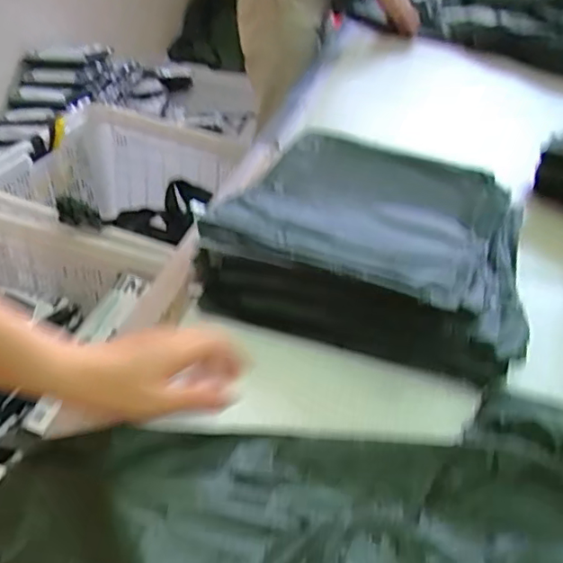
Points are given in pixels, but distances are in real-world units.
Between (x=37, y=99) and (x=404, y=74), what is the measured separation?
52.92 inches

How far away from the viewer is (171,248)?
1.27 m

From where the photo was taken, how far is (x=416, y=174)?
2.449 ft

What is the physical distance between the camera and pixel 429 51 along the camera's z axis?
129.6 cm

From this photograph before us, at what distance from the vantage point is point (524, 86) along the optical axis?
138.1 cm

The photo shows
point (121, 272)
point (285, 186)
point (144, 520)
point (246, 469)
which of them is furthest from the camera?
point (121, 272)

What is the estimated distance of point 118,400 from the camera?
0.38m

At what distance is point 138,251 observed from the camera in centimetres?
127.0

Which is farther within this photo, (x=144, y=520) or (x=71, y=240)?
(x=71, y=240)

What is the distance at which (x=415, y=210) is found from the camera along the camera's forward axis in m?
0.71

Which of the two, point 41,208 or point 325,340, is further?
point 41,208

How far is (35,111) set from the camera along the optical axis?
191.4cm

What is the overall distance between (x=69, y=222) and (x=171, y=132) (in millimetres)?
589

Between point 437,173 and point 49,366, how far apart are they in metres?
0.55

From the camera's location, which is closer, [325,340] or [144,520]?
[144,520]

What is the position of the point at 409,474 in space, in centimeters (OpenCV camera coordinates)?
(9.5, 14.4, 42.3)

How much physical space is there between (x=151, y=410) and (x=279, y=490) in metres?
0.11

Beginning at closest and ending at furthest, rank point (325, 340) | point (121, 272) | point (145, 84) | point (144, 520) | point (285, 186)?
point (144, 520), point (325, 340), point (285, 186), point (121, 272), point (145, 84)

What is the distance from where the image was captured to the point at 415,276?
0.53 meters

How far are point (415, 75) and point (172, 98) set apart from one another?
1496 mm

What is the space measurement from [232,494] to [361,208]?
1.363 feet

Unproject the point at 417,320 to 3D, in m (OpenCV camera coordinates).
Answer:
(0.123, 0.035, 0.515)

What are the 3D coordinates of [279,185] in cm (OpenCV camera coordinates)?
(-0.3, -12.0, 71.2)
